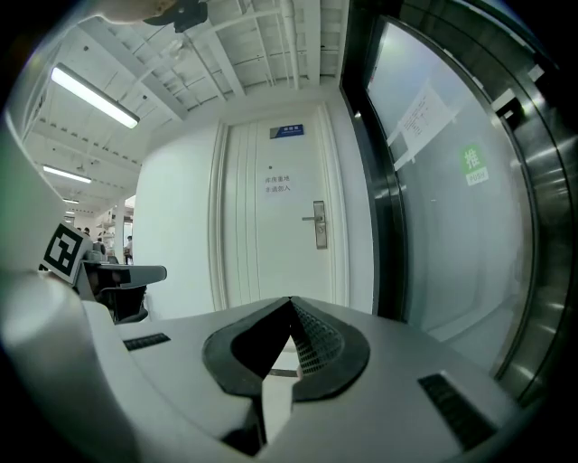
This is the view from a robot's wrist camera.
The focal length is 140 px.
Prompt: How far is point (235, 244) from where the picture was taken?
Response: 1.010 m.

Prompt: Could you estimate how far point (211, 173) is from the camera?
Response: 1.019 m.

Prompt: Tell me how far into the scene point (353, 136) sits, measured from the camera.
Response: 0.904 m.

Prompt: Less than 0.5 m from the camera: is that where point (379, 228) is? Answer yes or no.
Response: No.

Prompt: I'd like the distance from the camera to point (364, 289).
Response: 0.836 m.

Prompt: Compute the depth of point (395, 130) in camera coordinates.
Response: 0.592 m.

Prompt: At what distance from the camera does point (298, 252) appear?
Response: 0.942 m.

